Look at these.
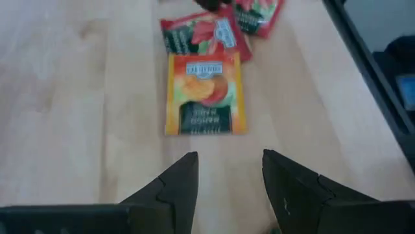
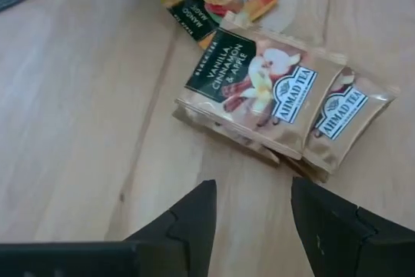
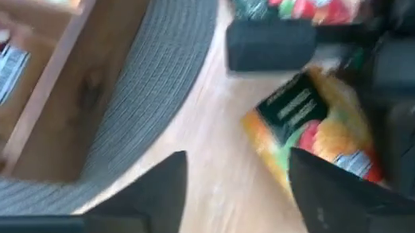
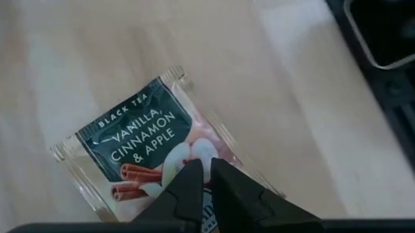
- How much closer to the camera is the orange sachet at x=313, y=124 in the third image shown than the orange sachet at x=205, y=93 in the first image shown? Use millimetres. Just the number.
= 40
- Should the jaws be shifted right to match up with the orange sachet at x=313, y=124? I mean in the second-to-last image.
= Yes.
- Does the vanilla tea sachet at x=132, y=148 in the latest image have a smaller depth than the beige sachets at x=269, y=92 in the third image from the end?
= Yes.
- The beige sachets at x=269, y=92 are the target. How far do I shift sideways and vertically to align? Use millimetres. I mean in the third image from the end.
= 11 to the right, then 34 up
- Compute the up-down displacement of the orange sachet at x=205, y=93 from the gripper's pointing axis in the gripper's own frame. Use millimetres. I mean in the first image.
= 14 up
